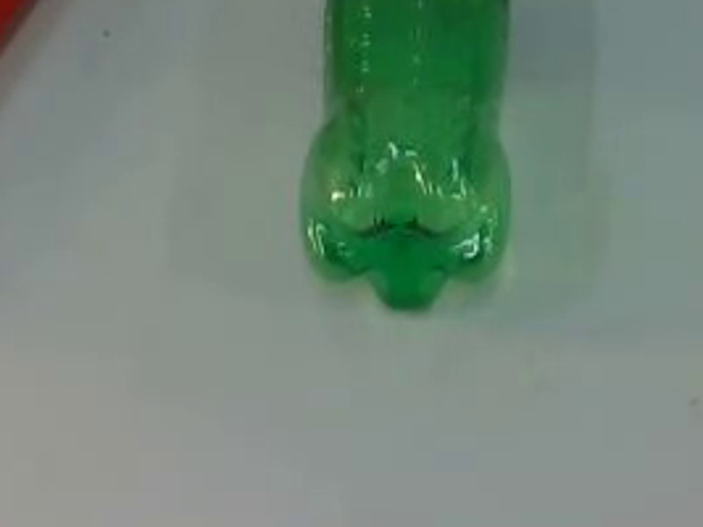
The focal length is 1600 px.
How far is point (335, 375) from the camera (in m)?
0.468
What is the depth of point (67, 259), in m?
0.498
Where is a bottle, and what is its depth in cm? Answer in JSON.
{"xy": [409, 177], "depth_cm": 45.0}
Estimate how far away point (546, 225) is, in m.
0.505
